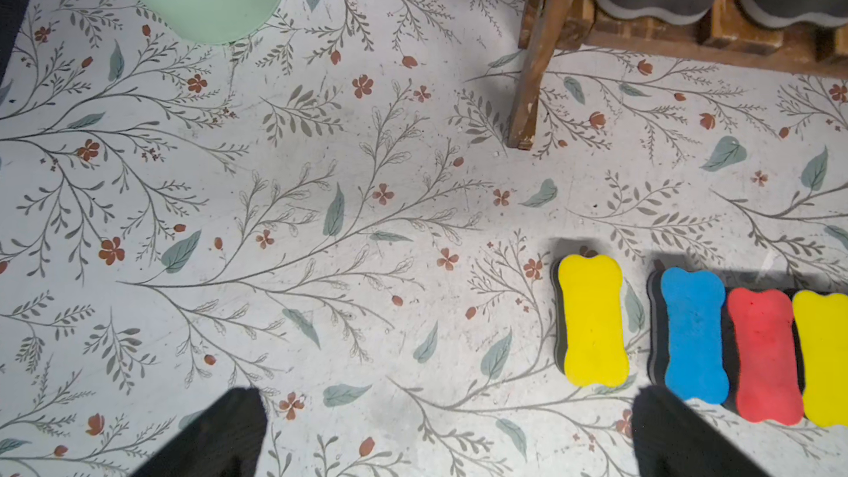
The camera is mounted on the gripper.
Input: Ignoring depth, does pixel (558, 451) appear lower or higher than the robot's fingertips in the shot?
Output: lower
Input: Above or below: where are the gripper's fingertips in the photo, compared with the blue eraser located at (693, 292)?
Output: below
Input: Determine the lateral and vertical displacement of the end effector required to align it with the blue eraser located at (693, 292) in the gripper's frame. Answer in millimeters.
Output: right 152 mm and down 74 mm
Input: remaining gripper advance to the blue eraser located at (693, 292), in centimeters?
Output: 12.2 cm
